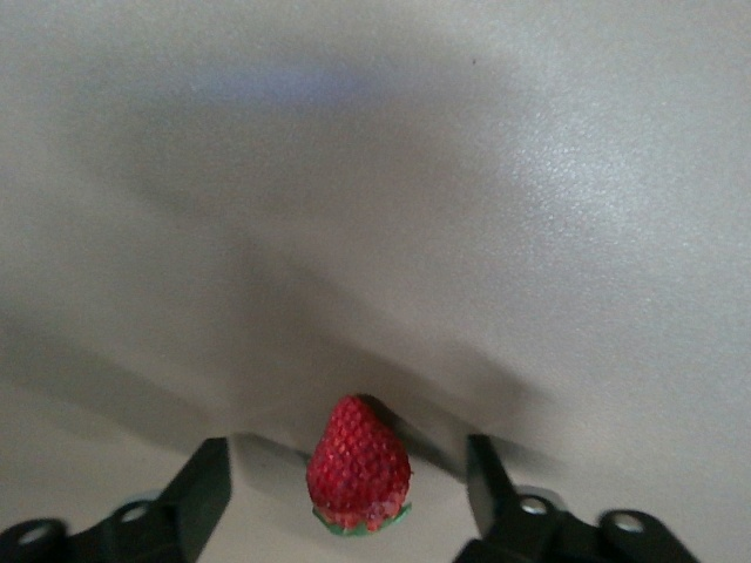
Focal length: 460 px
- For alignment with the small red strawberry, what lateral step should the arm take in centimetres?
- Right: 0.5 centimetres.
